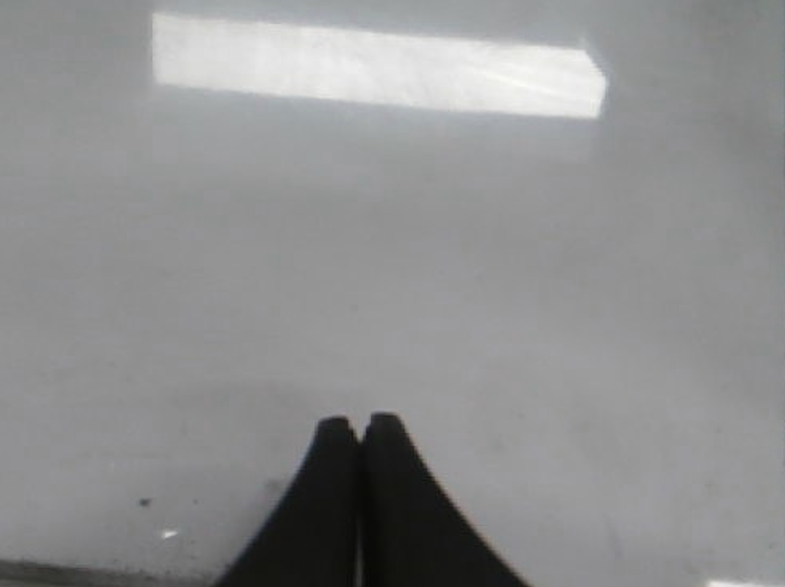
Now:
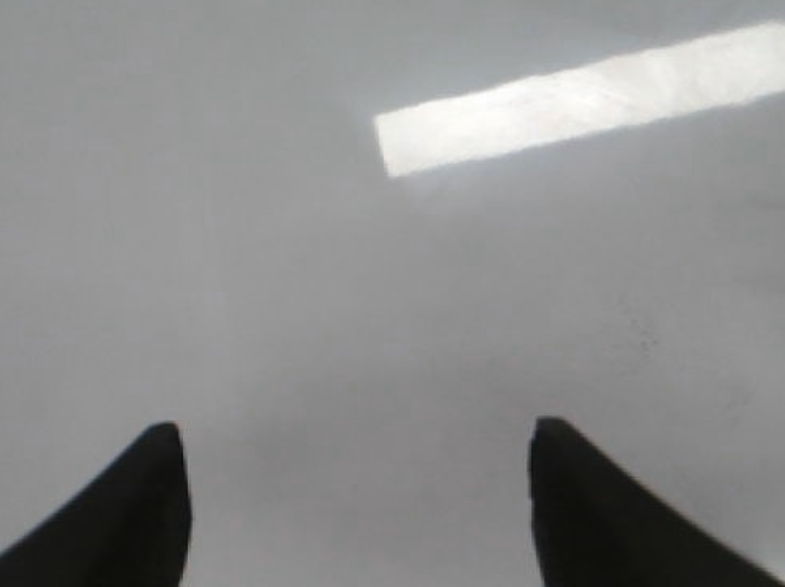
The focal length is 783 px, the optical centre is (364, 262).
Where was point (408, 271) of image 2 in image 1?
out of view
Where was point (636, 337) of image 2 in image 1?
out of view
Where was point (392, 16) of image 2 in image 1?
out of view
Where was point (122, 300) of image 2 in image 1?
out of view
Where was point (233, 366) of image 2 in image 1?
out of view
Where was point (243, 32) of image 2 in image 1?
out of view
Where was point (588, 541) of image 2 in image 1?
on the gripper
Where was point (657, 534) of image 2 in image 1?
on the gripper
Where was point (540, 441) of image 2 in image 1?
on the gripper
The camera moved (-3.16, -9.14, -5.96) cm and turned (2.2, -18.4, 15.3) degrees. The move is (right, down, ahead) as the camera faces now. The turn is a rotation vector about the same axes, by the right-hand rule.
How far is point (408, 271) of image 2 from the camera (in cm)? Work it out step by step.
Same point in image 1: out of view, so can't triangulate
Depth ≈ 24.6 cm
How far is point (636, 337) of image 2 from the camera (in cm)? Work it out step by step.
Same point in image 1: out of view, so can't triangulate
Depth ≈ 22.6 cm
